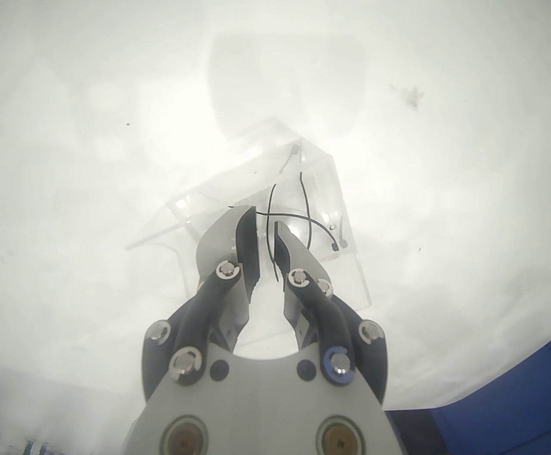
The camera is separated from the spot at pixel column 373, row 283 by 17 cm.
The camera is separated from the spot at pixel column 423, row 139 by 11 cm.
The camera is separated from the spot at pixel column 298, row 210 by 13 cm.
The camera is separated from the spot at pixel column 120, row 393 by 26 cm.
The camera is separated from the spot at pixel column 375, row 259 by 16 cm.
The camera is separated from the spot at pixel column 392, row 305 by 19 cm.
